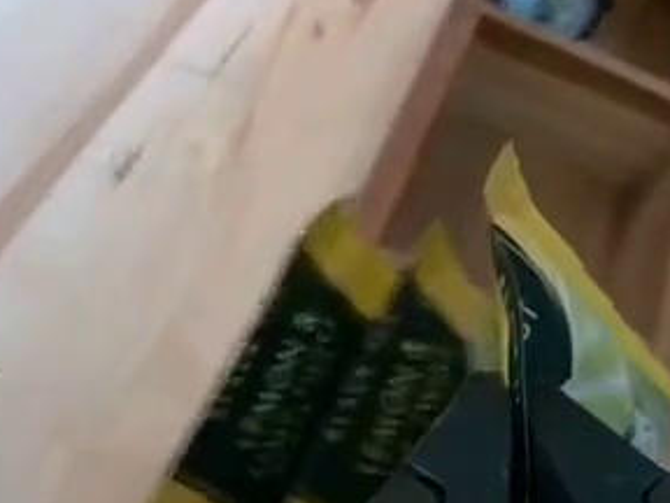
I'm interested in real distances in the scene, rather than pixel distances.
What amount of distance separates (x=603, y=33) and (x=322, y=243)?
0.530 feet

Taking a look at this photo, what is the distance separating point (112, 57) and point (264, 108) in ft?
0.147

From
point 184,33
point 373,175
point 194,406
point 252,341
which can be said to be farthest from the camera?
point 184,33

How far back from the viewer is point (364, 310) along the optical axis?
0.136 meters

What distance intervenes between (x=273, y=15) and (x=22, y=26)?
0.071 m

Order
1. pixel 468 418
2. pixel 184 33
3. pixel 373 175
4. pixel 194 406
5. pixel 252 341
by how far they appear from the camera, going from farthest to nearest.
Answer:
pixel 184 33 → pixel 194 406 → pixel 373 175 → pixel 252 341 → pixel 468 418

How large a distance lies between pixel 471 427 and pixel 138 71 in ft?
0.582

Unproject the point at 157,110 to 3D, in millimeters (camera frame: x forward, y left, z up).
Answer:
(224, 49, 39)

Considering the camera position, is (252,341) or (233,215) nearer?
(252,341)

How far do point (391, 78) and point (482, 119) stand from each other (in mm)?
37

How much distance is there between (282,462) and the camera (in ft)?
0.398

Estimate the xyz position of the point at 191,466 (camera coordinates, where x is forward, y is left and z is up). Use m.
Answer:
(0.113, 0.020, -0.032)

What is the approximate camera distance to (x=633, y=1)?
0.810 ft

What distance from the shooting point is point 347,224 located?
0.136 meters

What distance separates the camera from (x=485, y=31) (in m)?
0.193

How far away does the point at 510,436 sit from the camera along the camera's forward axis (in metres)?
0.081

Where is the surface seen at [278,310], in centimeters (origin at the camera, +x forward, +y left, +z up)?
(12.5, 0.9, -1.0)

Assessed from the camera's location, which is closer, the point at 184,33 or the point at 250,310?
the point at 250,310

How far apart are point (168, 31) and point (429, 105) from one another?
0.324ft

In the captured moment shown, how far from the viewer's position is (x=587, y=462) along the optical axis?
0.238 feet

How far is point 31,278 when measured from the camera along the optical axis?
0.199 metres

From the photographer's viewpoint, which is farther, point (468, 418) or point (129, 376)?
point (129, 376)

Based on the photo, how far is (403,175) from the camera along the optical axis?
0.545 feet
